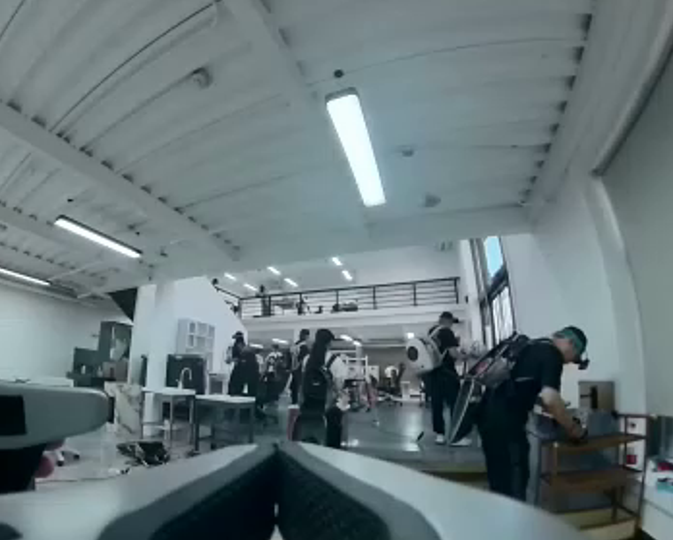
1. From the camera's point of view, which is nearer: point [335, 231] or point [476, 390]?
point [476, 390]
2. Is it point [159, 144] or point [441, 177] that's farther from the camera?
point [441, 177]
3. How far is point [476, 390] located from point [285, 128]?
7.1 feet
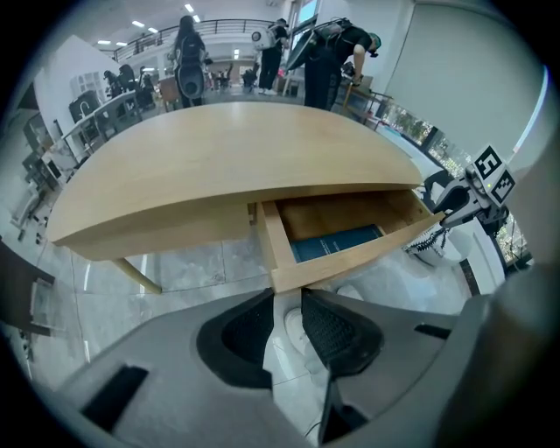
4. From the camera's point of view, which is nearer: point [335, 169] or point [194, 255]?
point [335, 169]
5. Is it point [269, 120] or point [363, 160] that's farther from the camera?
point [269, 120]
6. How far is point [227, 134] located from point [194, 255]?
1.7 feet
